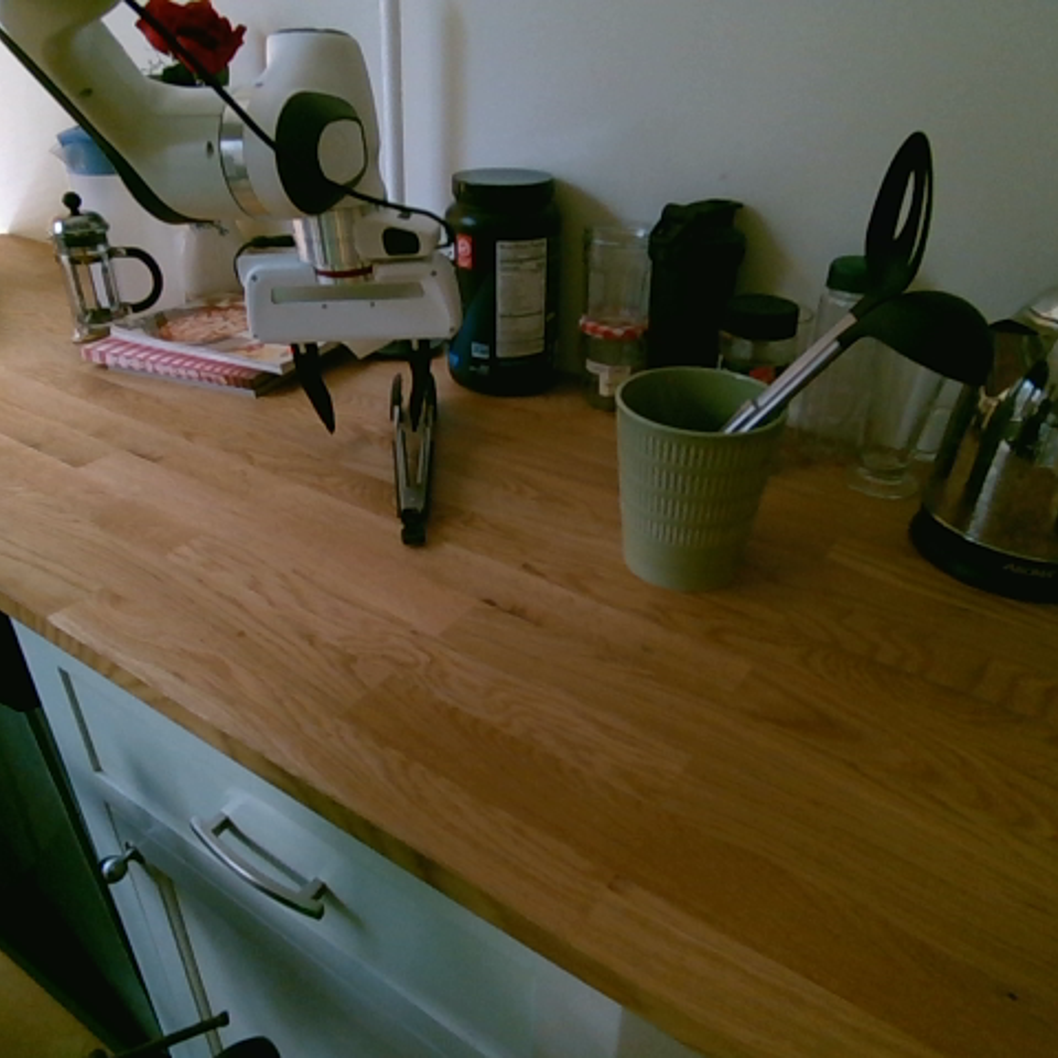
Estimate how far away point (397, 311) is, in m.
0.79
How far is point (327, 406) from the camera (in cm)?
85.2
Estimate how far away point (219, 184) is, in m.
0.64
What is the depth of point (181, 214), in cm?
67.8
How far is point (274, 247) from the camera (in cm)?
78.0
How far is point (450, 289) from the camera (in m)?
0.77
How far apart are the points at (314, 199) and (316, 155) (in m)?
0.03
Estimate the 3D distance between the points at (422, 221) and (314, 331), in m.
0.14
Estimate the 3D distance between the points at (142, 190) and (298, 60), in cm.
15.4
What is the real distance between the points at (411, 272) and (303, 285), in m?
0.10
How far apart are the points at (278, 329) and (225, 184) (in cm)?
18.4
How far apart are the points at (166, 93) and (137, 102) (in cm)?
2.9
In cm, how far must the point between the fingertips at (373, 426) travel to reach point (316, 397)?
6.3
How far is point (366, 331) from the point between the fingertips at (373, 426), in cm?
10.7
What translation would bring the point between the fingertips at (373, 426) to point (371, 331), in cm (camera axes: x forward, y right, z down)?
-7.2, 0.9, -7.9
